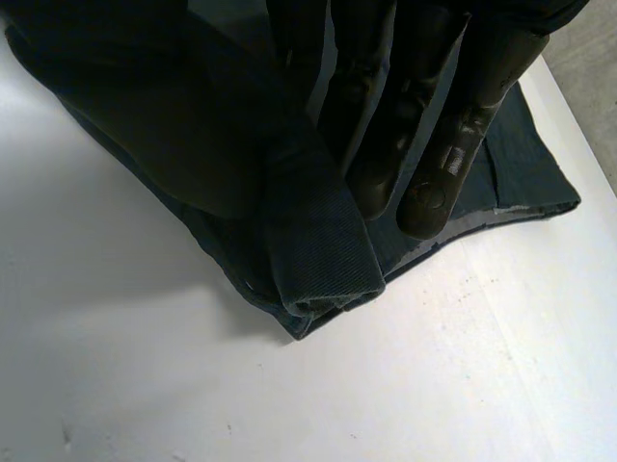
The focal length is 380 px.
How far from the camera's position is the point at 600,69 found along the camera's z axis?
0.602 meters

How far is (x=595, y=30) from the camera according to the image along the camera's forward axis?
23.62 inches

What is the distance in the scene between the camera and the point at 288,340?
148 mm

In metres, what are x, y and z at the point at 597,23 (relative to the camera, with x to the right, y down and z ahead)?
(0.463, -0.325, 0.598)

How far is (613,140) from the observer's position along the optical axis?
0.603 m

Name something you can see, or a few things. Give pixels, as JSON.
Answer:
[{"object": "waistband", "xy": [318, 250]}]

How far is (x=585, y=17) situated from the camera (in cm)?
60.7

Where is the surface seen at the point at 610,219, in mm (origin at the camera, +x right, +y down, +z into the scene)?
(453, -12, 557)

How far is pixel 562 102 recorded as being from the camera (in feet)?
2.056

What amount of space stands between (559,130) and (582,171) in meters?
0.071

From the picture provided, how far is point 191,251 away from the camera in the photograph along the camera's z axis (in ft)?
0.454

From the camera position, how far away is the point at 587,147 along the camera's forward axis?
0.619 metres
